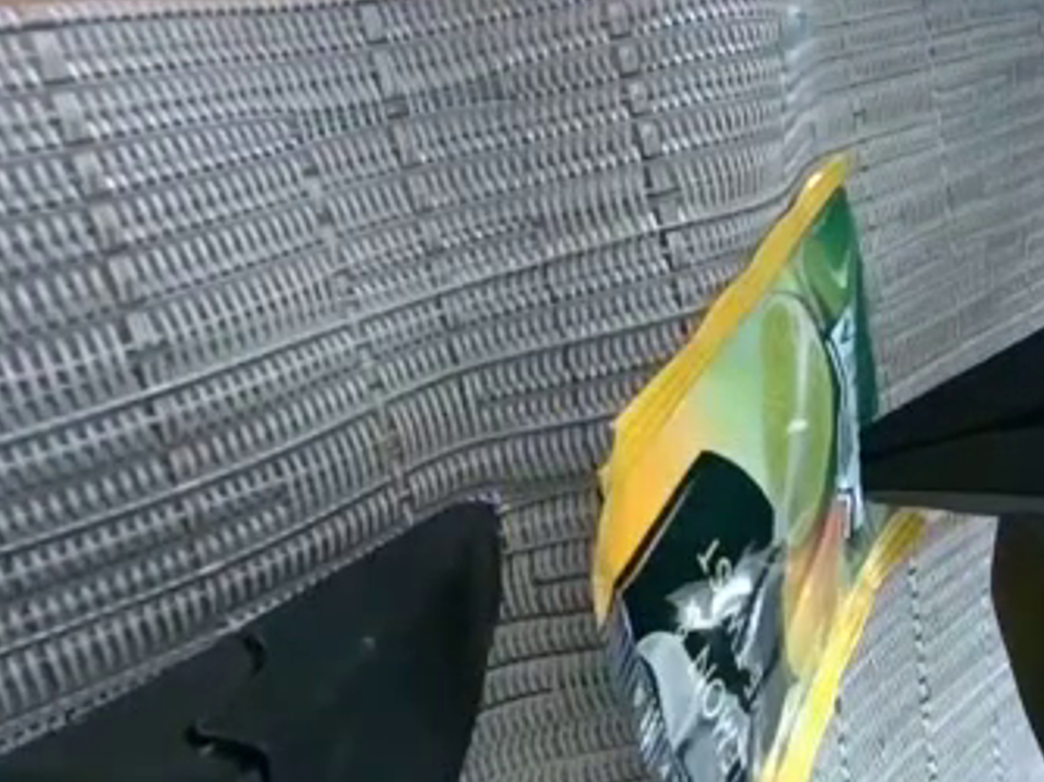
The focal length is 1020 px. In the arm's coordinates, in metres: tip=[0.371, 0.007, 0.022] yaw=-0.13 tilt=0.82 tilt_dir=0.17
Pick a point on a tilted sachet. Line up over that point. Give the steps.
Tilted sachet: pixel (739, 564)
Where the gripper would land: (704, 543)
Gap right in the picture ≈ 0.007 m
Gap up in the picture ≈ -0.004 m
Picture right, in the arm's axes = (cos(yaw), sin(yaw)) = (cos(-0.13), sin(-0.13)) = (0.992, -0.130)
Picture up, in the arm's axes = (-sin(yaw), cos(yaw)) = (0.130, 0.992)
Move = gap right × picture right + gap up × picture up = 0.007 × (0.992, -0.130) + (-0.004) × (0.130, 0.992) = (0.006, -0.005) m
Goal = tip + move = (0.371, 0.007) + (0.006, -0.005) = (0.377, 0.002) m
Length of the move = √(0.006² + (-0.005)²) = 0.008 m
Lined up to begin with (within 0.02 m)? 0.008 < 0.02, so yes
